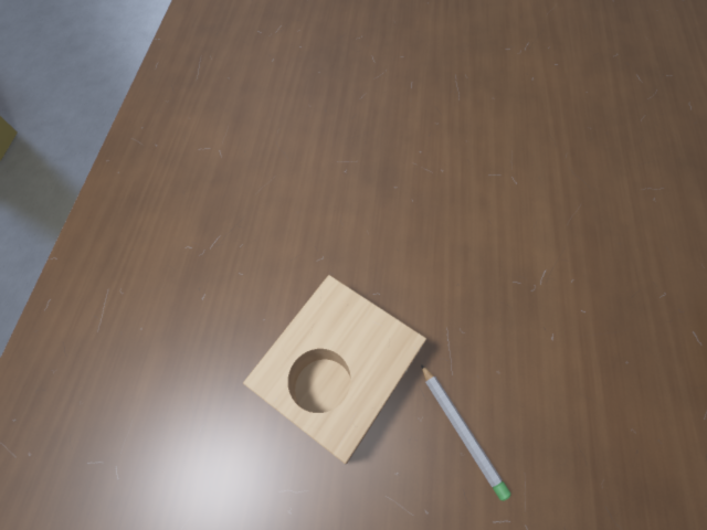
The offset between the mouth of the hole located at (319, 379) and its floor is 1.2 in.
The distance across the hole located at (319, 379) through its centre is 1.4 in.
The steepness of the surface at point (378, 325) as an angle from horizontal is 0 degrees.
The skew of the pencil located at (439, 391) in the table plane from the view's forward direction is 28 degrees.
